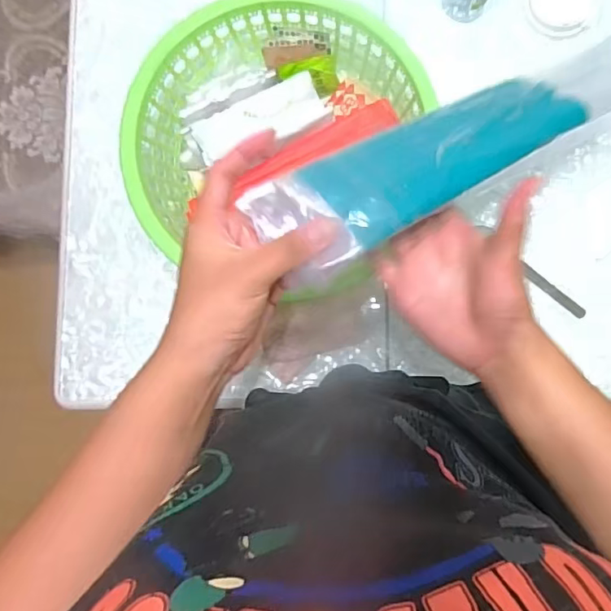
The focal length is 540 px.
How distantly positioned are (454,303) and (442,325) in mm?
19

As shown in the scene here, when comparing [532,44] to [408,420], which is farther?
[532,44]

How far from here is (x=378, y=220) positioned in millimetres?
337

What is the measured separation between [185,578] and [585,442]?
25.2 centimetres

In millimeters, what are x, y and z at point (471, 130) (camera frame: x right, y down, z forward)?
(120, -126, 362)

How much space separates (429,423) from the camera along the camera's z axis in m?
0.362

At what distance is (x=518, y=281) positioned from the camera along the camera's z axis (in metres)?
0.344

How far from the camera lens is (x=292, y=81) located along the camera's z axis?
1.896 ft

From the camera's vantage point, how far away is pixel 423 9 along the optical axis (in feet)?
2.093

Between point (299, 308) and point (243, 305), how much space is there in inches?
11.41

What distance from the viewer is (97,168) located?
2.252ft

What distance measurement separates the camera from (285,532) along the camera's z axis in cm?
26.6

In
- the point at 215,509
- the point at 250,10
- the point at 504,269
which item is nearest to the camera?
the point at 215,509

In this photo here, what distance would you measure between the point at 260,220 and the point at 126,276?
0.379 metres

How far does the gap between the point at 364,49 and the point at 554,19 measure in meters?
0.254

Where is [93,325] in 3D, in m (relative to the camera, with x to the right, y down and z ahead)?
(-0.246, 0.019, 0.682)

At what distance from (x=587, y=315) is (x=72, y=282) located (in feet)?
2.050

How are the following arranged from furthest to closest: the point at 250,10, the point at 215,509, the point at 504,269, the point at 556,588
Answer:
the point at 250,10
the point at 504,269
the point at 215,509
the point at 556,588

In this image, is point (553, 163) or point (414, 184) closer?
point (414, 184)

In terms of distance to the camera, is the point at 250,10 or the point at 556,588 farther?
the point at 250,10

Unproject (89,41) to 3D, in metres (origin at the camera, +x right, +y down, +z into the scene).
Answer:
(-0.260, -0.327, 0.681)

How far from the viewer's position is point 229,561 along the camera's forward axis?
24.4 centimetres

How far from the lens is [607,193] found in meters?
0.610
